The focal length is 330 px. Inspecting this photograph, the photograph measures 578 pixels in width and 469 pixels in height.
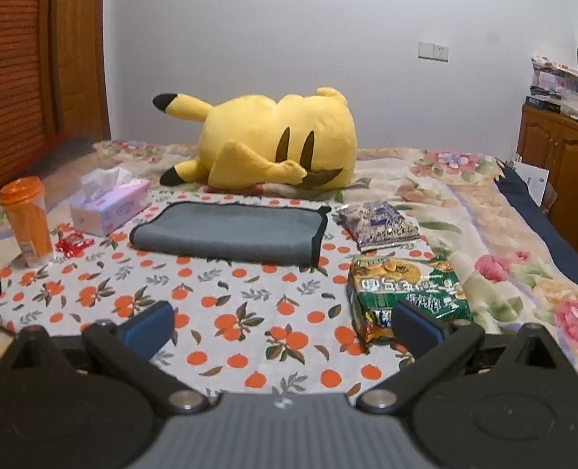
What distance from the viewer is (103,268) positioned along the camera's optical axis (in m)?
0.442

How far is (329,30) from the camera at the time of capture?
58.56 inches

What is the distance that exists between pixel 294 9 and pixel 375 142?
86.8 cm

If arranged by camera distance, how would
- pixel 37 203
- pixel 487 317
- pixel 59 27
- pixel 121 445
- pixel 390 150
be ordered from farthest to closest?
pixel 59 27 > pixel 390 150 > pixel 37 203 > pixel 487 317 > pixel 121 445

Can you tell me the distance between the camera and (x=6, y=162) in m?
0.706

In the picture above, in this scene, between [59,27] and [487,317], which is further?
[59,27]

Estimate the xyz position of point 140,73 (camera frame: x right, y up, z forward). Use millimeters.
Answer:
(-929, 1001, 1729)

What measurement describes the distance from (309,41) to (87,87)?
4.436 ft

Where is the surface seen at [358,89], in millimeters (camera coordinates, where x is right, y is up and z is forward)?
(374, 775, 1622)

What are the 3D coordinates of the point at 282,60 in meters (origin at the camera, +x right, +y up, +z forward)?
(-0.031, 0.942, 1.603)

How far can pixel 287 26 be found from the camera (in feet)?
4.944

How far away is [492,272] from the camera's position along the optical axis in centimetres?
48.0

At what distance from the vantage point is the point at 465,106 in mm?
1543

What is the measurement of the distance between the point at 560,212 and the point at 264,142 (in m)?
1.396

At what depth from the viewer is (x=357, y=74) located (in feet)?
5.187

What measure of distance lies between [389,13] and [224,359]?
177.6cm

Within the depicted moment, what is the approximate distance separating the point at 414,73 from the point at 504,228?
4.114 feet

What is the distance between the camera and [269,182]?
2.369 ft

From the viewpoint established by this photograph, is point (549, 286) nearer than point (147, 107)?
Yes

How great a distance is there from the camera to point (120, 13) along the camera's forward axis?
1537 millimetres

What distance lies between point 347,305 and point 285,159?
43.8 centimetres

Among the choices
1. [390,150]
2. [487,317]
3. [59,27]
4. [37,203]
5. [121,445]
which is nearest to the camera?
[121,445]

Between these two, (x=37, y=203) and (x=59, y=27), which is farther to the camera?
(x=59, y=27)
